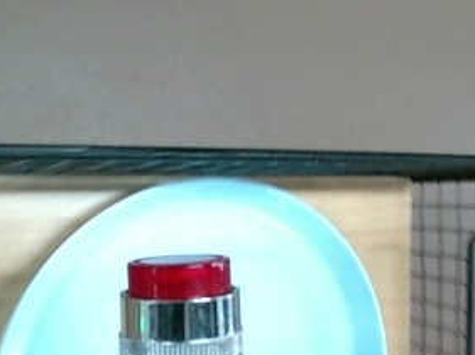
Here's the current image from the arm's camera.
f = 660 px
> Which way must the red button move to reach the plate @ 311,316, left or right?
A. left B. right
B.
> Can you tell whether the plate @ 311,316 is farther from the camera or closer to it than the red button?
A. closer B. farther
B.
